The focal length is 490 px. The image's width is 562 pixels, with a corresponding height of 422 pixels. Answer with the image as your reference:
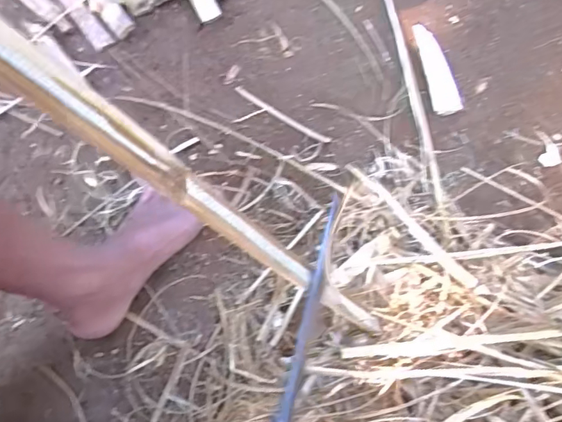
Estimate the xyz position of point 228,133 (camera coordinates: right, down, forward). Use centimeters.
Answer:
(-7.6, -11.3, 71.6)

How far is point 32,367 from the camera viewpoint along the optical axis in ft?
1.895

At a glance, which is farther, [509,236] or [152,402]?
[509,236]

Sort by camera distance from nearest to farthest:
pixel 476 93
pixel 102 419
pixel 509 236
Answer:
pixel 102 419, pixel 509 236, pixel 476 93

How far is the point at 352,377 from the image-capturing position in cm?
55.2

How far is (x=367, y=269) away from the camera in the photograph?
64.4 cm

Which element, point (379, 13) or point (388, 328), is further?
point (379, 13)

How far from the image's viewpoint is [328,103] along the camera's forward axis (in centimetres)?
76.2

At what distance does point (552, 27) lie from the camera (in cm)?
83.4

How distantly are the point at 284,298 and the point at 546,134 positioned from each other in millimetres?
472

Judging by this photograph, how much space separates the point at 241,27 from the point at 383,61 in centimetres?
24.0

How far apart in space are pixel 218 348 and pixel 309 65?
460 millimetres

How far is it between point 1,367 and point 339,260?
0.427 metres

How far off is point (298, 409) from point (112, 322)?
23.5 cm

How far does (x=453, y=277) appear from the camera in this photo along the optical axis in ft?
2.025

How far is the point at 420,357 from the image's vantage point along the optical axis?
563 millimetres

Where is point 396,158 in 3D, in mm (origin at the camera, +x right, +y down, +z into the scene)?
(166, -75, 708)

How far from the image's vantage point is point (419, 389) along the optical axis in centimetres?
54.3

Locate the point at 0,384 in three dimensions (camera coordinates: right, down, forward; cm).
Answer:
(-32.6, 20.1, 57.3)

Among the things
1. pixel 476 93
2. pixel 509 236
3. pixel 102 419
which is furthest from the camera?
pixel 476 93

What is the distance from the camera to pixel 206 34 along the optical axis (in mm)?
809

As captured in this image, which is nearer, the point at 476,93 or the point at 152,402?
the point at 152,402

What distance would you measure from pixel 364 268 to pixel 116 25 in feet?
1.763
